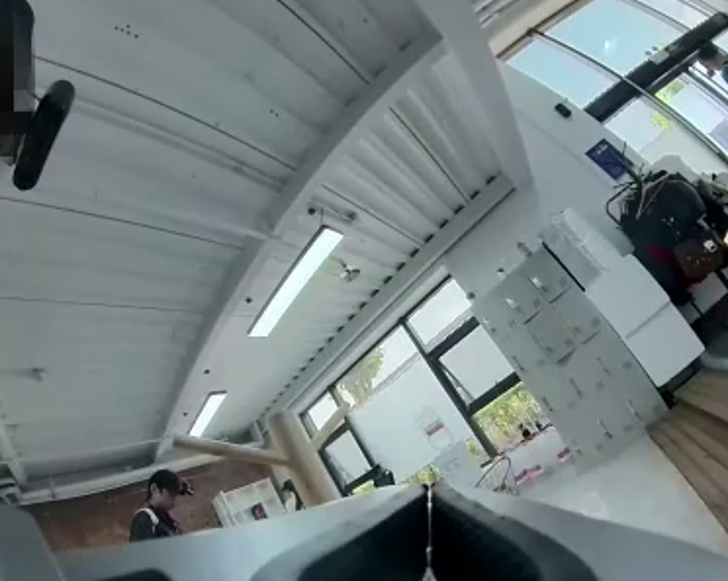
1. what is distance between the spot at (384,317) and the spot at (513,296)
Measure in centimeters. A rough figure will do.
I'd say 178 cm.
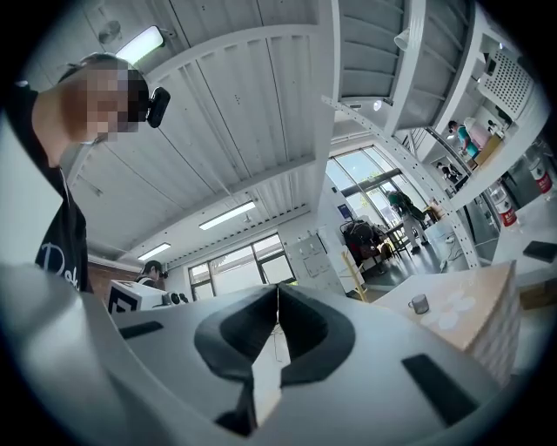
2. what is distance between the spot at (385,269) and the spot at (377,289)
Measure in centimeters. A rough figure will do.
I'd say 94 cm.
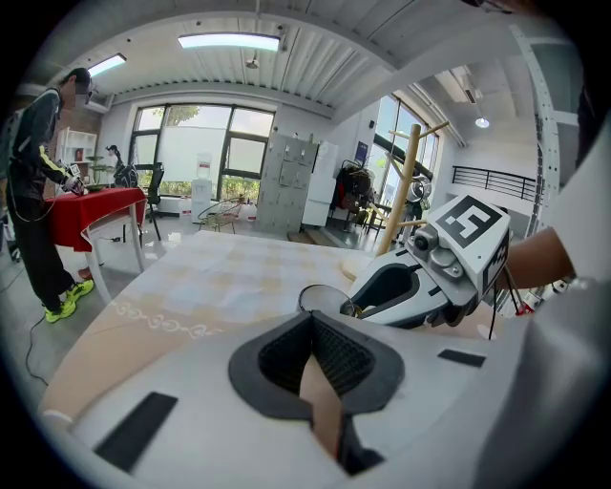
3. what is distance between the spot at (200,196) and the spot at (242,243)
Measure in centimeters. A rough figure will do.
I'd say 276 cm.
